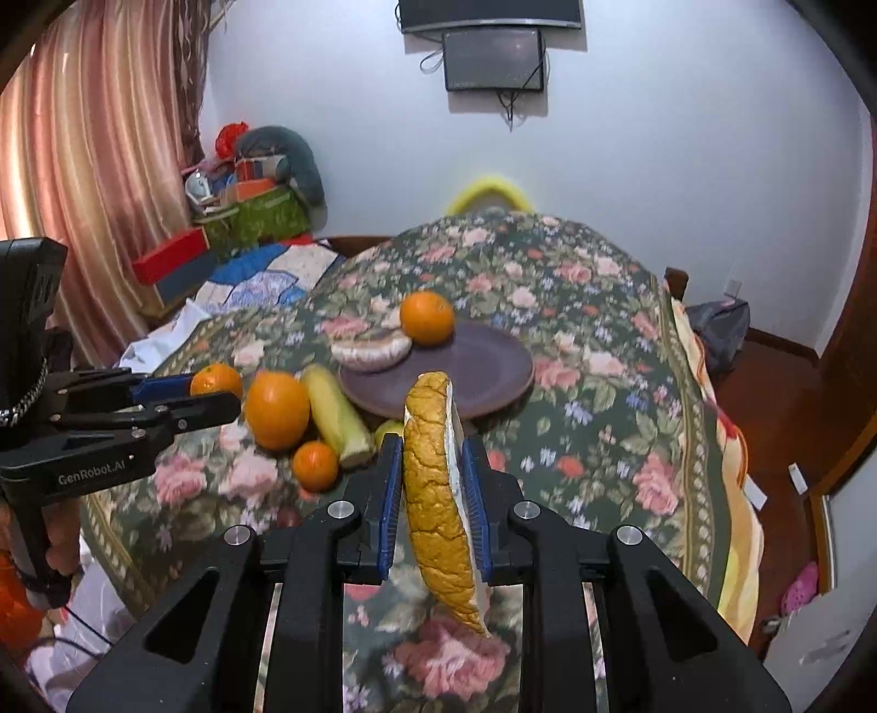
Do you know how wide the orange @ (x=425, y=313) is, in m? Answer in JSON. Answer: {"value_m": 0.061}
Could you estimate how far the floral cloth @ (x=610, y=439) is from the camera, in m? Answer in JSON. Answer: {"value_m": 0.271}
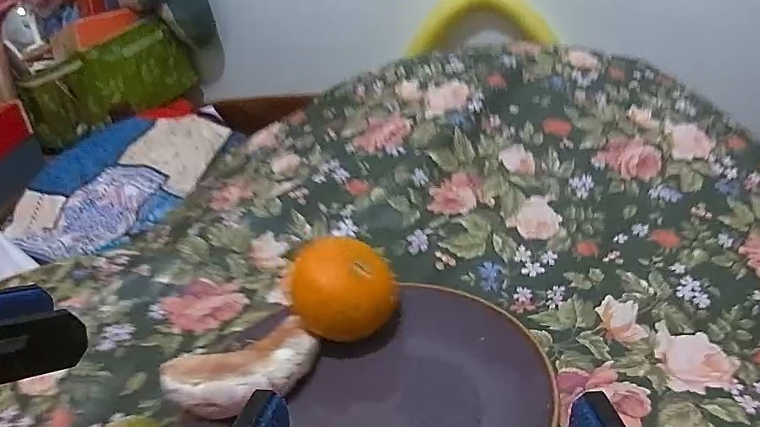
Could you estimate how far the orange @ (x=341, y=285) is from the camera, in m? Answer in JSON. Answer: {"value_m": 0.280}
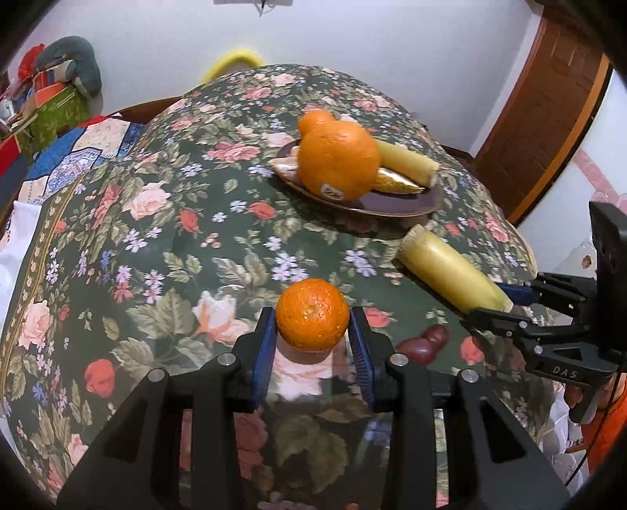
Could you estimate how far the small orange @ (x=312, y=310) is from the camera, in m? Answer in JSON. Answer: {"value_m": 0.105}
